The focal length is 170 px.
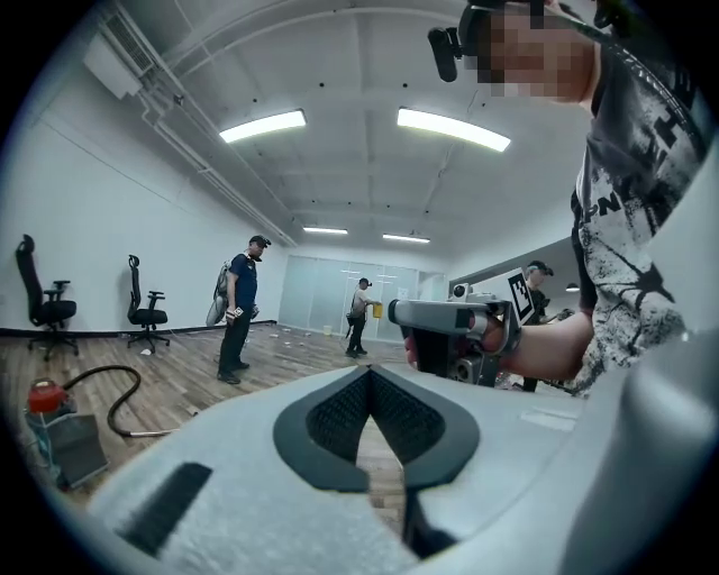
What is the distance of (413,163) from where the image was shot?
2.803m

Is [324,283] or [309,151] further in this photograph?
[324,283]

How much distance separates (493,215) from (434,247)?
2390mm

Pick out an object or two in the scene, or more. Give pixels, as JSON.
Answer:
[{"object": "hose", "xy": [126, 393]}, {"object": "canister", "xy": [43, 399]}]

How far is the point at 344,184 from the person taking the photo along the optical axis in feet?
12.040

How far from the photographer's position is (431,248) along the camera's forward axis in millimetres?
5345

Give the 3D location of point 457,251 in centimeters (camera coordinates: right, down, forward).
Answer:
(283.6, -102.9, 478.2)

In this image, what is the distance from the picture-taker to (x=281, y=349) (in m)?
2.854

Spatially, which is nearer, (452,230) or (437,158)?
(437,158)

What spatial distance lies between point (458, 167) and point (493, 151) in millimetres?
732

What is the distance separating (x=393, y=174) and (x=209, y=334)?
4944 millimetres

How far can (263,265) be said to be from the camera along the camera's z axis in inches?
176.40

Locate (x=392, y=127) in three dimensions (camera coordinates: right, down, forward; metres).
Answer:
(0.440, -2.498, 2.112)

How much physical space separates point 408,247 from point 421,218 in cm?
115.5

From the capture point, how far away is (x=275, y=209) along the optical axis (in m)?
4.220

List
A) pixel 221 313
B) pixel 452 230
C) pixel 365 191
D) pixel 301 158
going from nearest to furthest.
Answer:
pixel 221 313 < pixel 301 158 < pixel 365 191 < pixel 452 230

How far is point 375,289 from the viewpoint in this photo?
5270 millimetres

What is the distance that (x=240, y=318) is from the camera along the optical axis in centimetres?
159.0
